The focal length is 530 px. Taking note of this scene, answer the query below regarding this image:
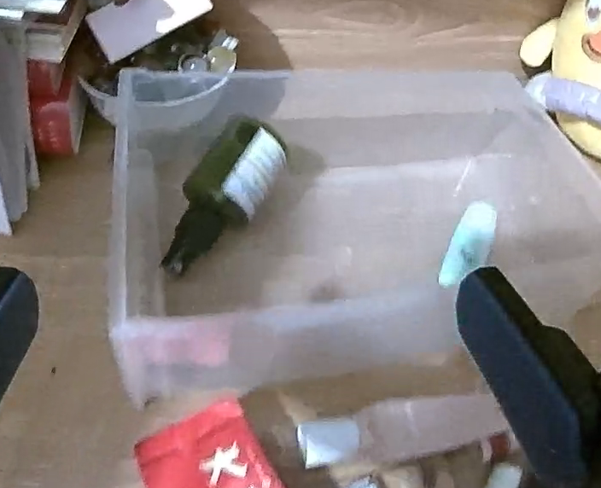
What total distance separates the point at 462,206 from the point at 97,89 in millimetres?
252

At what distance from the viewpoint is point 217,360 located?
8.15 inches

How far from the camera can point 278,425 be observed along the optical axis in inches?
9.34

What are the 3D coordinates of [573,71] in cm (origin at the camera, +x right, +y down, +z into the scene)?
(22.6, -12.7, 36.9)

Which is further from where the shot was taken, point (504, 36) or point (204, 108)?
point (504, 36)

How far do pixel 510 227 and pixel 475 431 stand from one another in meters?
0.161

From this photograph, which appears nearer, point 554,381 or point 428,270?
point 554,381

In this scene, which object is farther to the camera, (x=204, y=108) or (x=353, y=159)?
(x=353, y=159)

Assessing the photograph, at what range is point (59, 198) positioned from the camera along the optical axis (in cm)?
30.1

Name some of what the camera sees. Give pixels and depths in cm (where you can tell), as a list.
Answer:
- green bottle (228, 177): 26.8 cm
- wood-grain worktop (43, 342)

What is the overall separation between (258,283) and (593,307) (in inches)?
8.47

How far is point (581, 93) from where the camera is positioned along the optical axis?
0.343m

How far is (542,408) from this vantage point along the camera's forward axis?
0.079 meters

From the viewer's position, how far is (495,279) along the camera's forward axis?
0.108 m

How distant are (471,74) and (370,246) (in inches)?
5.24

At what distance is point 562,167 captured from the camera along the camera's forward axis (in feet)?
0.963

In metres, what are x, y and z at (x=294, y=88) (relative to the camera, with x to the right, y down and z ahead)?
(-0.003, -0.091, 0.298)

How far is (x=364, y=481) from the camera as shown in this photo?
0.218 m
